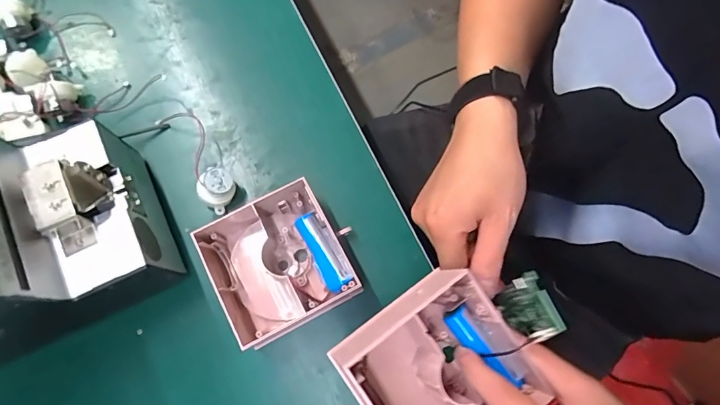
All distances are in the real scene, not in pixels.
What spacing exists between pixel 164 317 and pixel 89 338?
5.9cm

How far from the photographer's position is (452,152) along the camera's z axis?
33.3 centimetres

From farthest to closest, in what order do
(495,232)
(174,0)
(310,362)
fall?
(174,0)
(310,362)
(495,232)

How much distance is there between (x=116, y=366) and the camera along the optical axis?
1.182 feet

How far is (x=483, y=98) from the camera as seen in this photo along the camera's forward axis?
0.33 meters

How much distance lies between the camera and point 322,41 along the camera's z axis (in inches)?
45.26

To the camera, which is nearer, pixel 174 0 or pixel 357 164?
pixel 357 164

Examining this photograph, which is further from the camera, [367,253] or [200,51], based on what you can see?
[200,51]

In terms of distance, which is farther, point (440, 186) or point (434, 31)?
point (434, 31)

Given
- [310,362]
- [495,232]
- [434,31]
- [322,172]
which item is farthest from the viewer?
[434,31]

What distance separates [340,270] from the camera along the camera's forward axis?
355 millimetres

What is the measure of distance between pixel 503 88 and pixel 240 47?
274mm

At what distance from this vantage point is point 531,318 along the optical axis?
0.30m

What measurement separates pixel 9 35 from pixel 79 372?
323 mm

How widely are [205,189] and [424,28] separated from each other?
107.3 centimetres

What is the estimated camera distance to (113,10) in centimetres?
44.6

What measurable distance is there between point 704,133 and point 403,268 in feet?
0.74

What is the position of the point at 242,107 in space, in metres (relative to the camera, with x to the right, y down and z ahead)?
(-0.113, -0.092, 0.422)

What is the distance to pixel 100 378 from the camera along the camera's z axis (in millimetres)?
357

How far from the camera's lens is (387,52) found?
125.7 centimetres

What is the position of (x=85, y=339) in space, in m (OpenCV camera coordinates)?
(-0.225, 0.112, 0.358)

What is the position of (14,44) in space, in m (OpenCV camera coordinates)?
(-0.333, -0.152, 0.422)

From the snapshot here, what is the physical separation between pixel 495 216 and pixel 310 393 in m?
0.21
